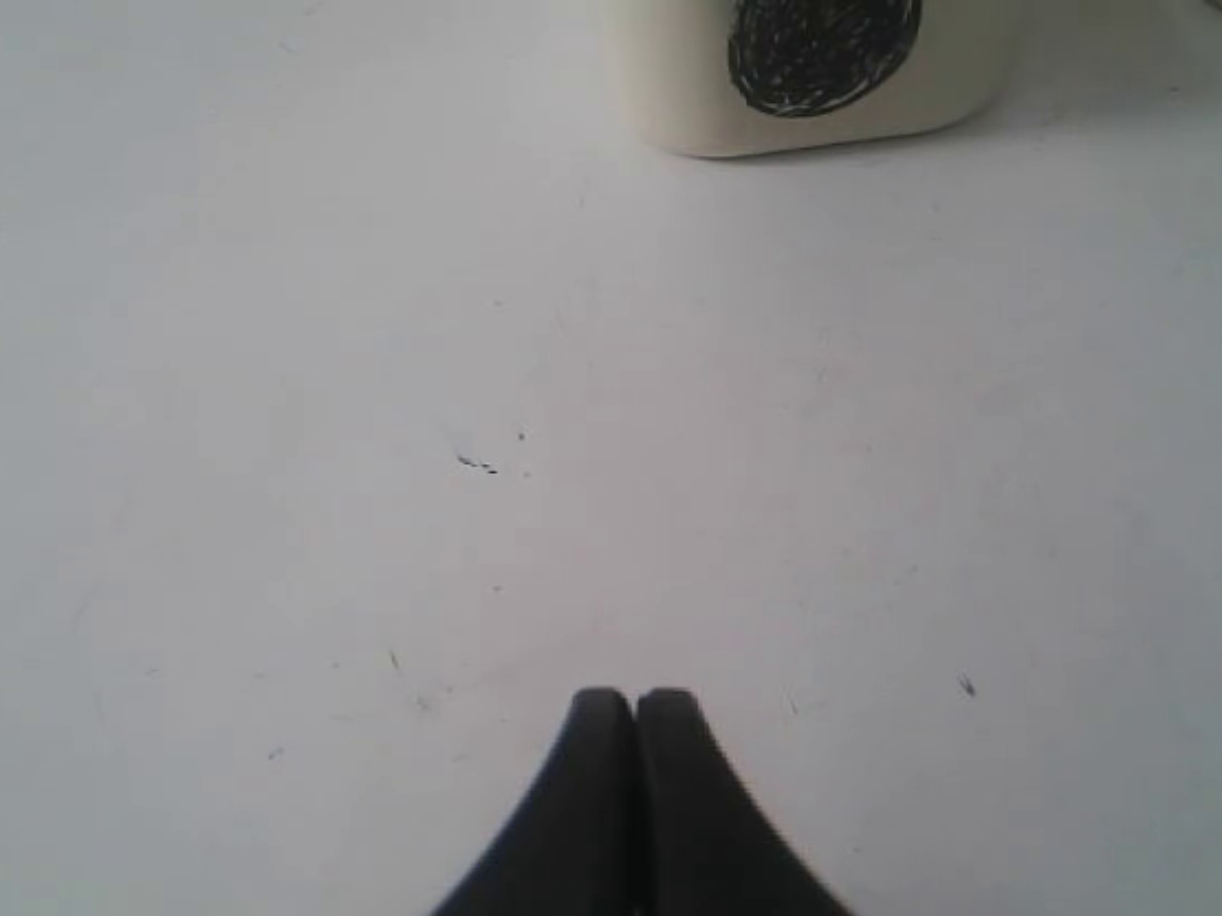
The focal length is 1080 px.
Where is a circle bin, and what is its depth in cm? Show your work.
Pixel: (806, 78)
Edge pixels: (622, 78), (1000, 78)
Apparent size = 1000 - 622 = 378 px
Physical size ≈ 12.4 cm
Depth = focal length · physical size / apparent size = 1080 · 12.4 / 378 = 35.4 cm
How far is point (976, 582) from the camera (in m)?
0.282
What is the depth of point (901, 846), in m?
0.240
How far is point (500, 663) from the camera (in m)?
0.277
